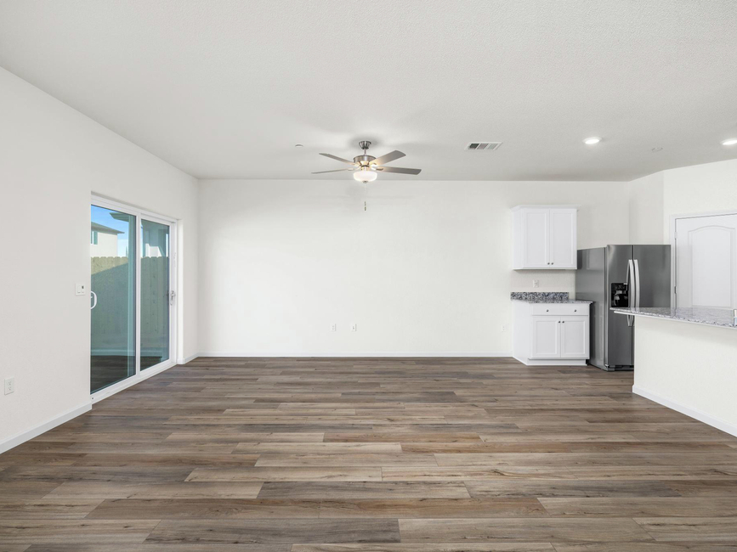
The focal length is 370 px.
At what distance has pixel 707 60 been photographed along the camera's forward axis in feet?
8.01

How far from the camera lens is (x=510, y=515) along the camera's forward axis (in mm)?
1920

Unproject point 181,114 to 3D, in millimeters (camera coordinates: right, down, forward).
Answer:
(-1701, -1475, 3381)

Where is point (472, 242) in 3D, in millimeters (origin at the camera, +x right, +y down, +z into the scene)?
(1635, -527, 5776)

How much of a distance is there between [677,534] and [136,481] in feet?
9.71

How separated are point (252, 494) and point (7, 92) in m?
3.28

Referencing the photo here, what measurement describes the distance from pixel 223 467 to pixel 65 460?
3.63 feet

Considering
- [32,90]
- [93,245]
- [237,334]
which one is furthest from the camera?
[237,334]

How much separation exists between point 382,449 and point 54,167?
3.50m

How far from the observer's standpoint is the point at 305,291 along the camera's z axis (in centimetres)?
576

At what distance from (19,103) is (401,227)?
435 centimetres

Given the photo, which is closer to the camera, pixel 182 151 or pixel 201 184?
pixel 182 151

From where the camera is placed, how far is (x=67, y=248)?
10.6 ft

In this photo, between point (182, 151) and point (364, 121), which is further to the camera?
point (182, 151)

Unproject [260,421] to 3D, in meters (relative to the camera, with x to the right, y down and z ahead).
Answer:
(-0.93, 1.26, 3.21)

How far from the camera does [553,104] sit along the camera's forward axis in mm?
3130

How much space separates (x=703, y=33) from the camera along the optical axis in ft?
7.14

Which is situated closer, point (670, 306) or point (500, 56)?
point (500, 56)

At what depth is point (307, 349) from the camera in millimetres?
5751

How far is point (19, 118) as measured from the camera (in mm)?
2793

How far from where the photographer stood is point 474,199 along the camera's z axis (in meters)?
5.78

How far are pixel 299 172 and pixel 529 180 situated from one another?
3519 mm

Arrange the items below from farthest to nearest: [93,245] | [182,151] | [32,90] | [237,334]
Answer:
[237,334], [182,151], [93,245], [32,90]
